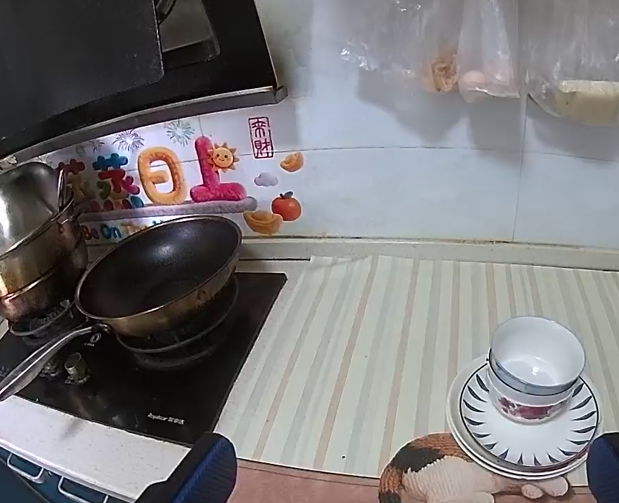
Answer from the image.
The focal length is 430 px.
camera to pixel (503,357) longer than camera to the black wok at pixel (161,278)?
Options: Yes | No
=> No
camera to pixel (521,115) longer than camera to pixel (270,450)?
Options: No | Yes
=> Yes
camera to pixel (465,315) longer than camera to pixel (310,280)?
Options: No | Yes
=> No
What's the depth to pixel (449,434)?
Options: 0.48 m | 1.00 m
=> 0.48 m
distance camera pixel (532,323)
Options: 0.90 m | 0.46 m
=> 0.46 m
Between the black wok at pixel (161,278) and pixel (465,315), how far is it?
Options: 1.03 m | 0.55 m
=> 0.55 m
